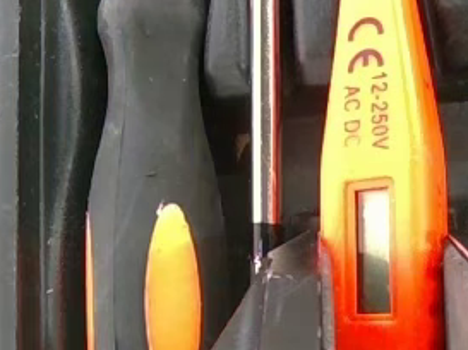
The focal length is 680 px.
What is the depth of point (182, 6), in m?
0.112
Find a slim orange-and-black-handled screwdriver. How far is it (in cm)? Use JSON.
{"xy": [383, 165], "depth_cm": 9.3}
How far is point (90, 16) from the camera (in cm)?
11.6
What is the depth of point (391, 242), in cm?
9.2
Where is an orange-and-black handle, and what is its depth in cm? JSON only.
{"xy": [158, 275], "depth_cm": 10.5}
